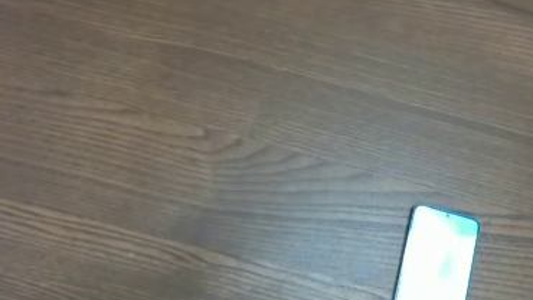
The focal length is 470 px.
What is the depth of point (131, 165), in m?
0.482
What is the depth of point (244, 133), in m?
0.503
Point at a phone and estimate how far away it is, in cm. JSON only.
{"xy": [434, 276], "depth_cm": 49.1}
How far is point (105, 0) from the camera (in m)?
0.514
